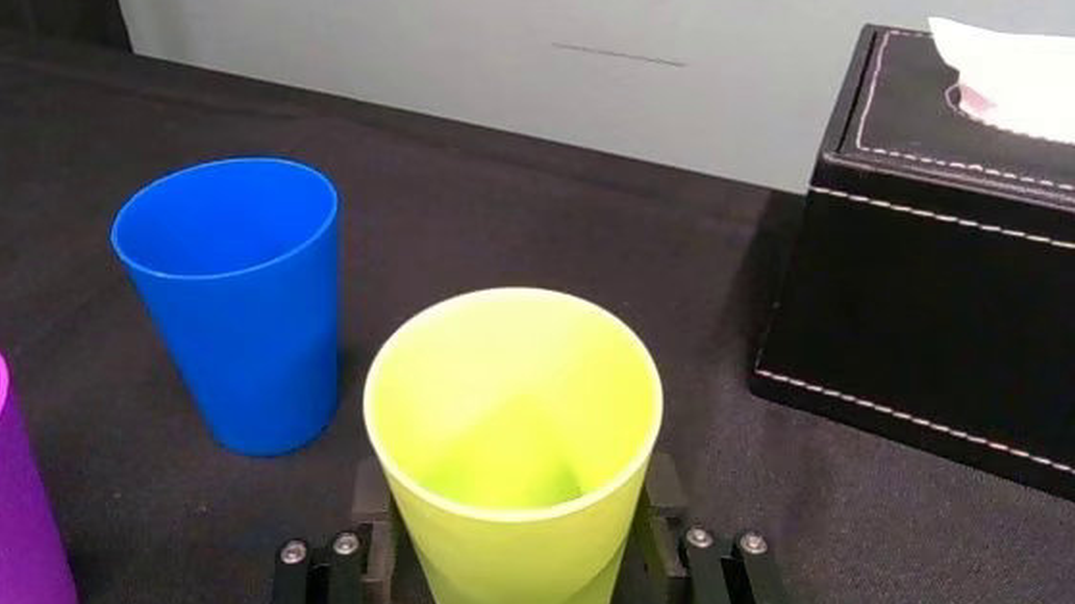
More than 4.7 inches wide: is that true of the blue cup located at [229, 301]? No
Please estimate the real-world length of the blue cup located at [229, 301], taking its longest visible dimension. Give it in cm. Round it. ~9 centimeters
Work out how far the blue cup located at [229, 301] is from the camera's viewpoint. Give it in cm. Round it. ~20 centimeters
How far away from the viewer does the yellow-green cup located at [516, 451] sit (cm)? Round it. ~19 centimeters
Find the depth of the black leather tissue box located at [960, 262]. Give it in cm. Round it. ~21 centimeters
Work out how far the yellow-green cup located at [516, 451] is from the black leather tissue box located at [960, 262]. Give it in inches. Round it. ~5 inches
